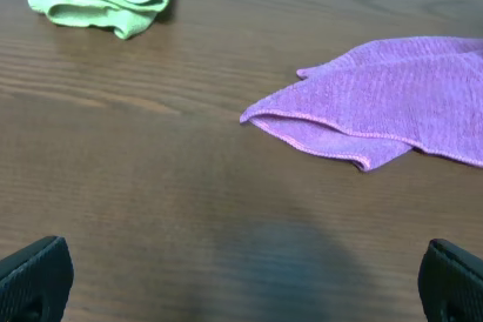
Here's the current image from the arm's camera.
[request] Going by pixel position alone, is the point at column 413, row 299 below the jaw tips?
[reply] yes
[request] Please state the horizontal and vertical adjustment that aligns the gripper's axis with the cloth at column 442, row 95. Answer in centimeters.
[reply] right 19.7 and down 6.7
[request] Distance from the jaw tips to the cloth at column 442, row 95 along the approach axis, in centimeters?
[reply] 27.9
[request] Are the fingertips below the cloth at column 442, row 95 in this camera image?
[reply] yes
